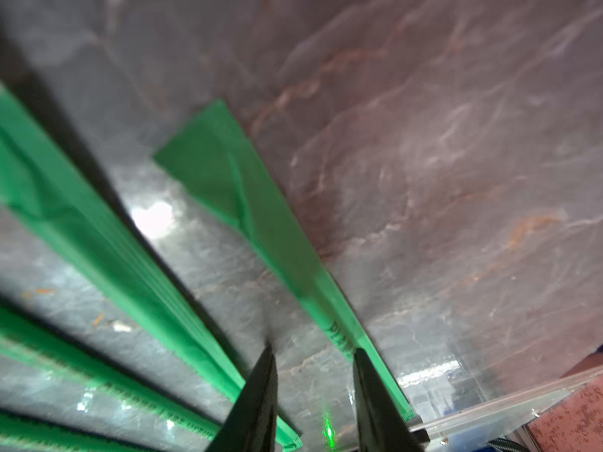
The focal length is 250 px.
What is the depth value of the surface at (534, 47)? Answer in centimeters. 4.5 centimeters
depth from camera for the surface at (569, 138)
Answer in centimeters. 6.0 centimeters
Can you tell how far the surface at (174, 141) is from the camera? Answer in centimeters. 4.6 centimeters
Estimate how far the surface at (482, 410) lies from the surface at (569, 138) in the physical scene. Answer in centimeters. 31.8 centimeters
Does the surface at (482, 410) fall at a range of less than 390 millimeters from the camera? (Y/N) Y
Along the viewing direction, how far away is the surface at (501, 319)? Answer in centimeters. 12.4 centimeters
